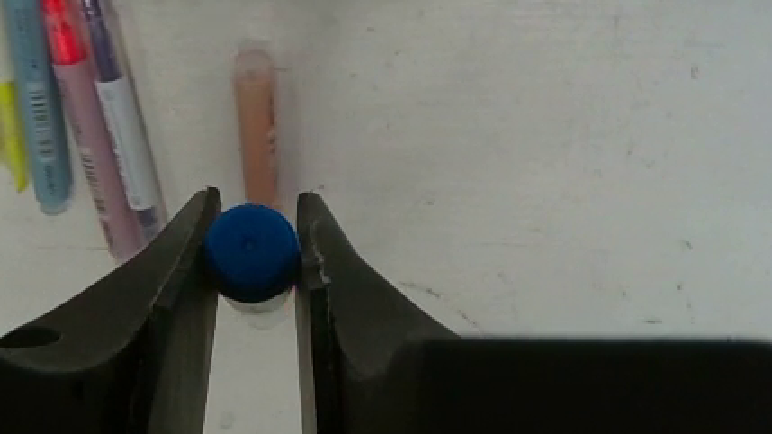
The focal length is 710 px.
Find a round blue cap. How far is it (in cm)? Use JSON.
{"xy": [249, 244], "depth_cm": 12.2}
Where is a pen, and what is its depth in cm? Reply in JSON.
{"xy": [38, 94], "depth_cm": 21.1}
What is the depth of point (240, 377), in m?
0.291
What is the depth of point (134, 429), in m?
0.061
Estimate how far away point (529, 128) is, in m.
0.214
